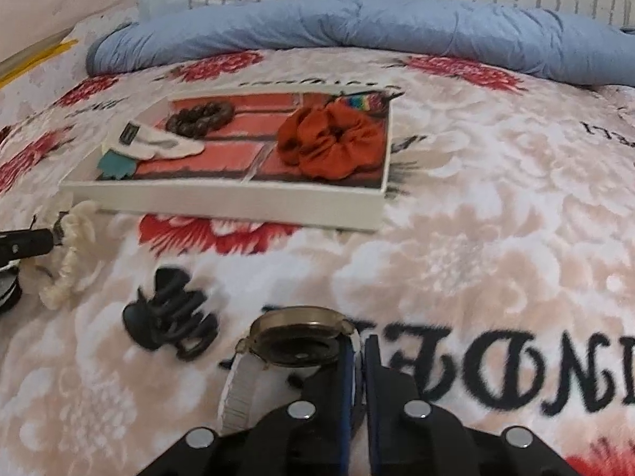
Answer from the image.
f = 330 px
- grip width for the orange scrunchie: 9.4cm
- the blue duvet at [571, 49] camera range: 56.3cm
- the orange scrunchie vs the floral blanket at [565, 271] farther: the orange scrunchie
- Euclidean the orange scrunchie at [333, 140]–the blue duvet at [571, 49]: 75.2cm
